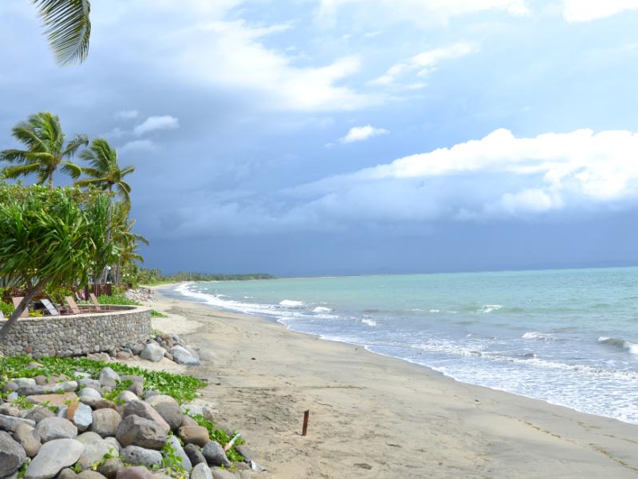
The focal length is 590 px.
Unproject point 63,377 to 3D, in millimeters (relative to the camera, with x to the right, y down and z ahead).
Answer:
(-4271, 2304, 9674)

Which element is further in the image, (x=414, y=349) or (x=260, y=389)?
(x=414, y=349)

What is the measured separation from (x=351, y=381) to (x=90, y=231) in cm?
712

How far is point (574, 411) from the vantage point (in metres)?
11.9

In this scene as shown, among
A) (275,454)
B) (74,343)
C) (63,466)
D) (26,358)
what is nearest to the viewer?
(63,466)

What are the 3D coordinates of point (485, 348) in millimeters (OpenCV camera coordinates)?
(5962, 3897, 21467)

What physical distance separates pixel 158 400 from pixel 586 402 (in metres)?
9.24

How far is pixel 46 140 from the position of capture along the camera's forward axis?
33.3 m

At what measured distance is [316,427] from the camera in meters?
9.60

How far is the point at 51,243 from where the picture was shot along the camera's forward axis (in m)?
10.3

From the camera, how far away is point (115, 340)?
14706mm

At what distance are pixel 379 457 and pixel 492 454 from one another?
1841mm

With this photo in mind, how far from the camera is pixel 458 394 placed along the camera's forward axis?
533 inches

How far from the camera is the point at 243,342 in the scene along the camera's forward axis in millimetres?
20905

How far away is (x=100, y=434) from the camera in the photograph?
686cm

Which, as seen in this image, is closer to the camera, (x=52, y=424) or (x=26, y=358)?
(x=52, y=424)

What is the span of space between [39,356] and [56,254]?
4.04m

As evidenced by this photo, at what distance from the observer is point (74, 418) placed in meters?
6.84

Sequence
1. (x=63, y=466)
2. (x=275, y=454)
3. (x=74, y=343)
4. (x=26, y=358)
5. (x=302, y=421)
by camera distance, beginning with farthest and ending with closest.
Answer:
(x=74, y=343)
(x=26, y=358)
(x=302, y=421)
(x=275, y=454)
(x=63, y=466)

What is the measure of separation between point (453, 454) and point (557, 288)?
65.9 meters

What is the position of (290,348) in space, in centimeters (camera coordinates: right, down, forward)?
(-101, 375, 2014)

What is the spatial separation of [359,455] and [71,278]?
6055 mm

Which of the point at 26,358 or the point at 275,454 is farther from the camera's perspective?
the point at 26,358
